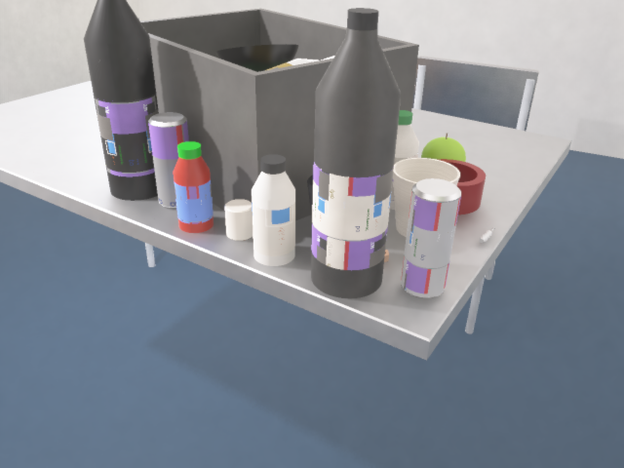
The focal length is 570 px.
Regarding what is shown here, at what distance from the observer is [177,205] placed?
0.776 m

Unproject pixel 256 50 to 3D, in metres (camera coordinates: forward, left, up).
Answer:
(0.848, 0.082, 0.275)

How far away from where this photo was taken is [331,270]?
0.650m

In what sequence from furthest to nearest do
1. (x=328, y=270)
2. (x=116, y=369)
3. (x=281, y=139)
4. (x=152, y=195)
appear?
(x=116, y=369) → (x=152, y=195) → (x=281, y=139) → (x=328, y=270)

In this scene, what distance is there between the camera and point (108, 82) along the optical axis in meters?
0.777

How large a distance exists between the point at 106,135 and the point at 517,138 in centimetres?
77.7

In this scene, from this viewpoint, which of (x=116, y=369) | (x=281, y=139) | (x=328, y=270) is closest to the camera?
(x=328, y=270)

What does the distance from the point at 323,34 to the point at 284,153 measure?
1.087 feet

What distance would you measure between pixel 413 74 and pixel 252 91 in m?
0.296

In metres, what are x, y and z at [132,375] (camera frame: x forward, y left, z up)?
(1.819, 0.577, -0.455)

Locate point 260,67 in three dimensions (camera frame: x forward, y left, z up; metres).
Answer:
(0.873, 0.079, 0.256)

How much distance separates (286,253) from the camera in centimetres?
71.6

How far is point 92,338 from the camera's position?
1.968m

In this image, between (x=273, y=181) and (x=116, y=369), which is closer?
(x=273, y=181)

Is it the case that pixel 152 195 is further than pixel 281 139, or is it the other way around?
pixel 152 195

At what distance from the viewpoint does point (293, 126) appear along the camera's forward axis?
2.457ft

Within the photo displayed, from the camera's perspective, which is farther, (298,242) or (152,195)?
(152,195)

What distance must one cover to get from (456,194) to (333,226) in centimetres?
13.6

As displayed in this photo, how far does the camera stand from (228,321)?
206.6cm

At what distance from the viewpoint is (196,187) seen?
0.754 meters

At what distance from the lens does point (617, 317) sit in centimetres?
213.4

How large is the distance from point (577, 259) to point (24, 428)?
220.7cm

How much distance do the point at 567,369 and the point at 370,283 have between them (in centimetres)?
150.8
